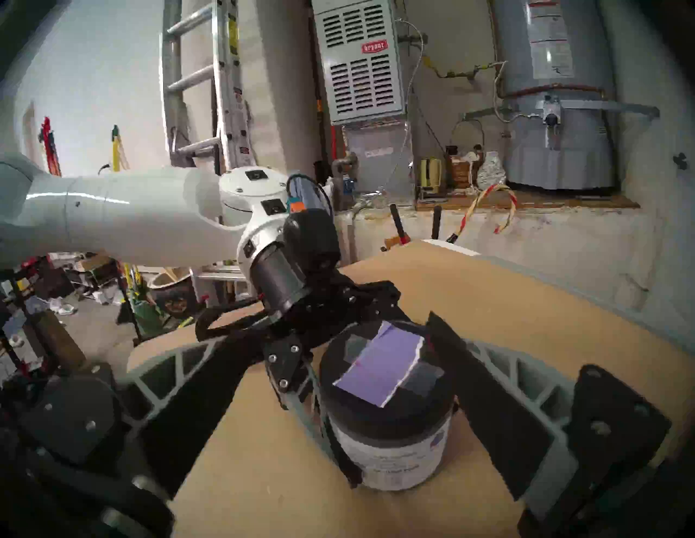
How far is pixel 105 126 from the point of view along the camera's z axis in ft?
5.480

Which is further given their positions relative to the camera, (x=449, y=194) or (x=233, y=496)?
(x=449, y=194)

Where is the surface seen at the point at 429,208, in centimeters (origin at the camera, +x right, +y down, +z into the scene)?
(41.6, -26.1, 125.8)

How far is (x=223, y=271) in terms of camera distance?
1294mm

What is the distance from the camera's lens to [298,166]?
4.841ft

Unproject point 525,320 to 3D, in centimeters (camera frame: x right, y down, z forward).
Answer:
(18.5, 5.9, 24.9)

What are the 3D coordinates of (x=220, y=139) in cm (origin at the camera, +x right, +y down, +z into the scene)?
(-50.5, -50.5, 102.5)

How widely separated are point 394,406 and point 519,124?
5.170ft

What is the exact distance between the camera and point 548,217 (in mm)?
1099

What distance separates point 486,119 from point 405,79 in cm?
65.7

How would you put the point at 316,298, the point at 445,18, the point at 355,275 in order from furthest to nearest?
the point at 445,18 → the point at 355,275 → the point at 316,298

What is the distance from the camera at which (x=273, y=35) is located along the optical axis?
3.914ft

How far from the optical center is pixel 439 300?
304mm

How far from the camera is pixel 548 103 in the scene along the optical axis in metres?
0.982

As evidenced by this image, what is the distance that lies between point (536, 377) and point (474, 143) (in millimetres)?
1757

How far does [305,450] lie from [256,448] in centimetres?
3.8

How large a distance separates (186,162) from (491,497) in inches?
59.82

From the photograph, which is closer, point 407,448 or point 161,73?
point 407,448

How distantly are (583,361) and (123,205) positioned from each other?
43.5cm

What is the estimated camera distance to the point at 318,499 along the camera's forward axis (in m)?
0.141

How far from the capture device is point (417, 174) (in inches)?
55.28

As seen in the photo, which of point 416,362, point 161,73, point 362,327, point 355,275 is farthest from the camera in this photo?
point 161,73

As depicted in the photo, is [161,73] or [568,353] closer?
[568,353]
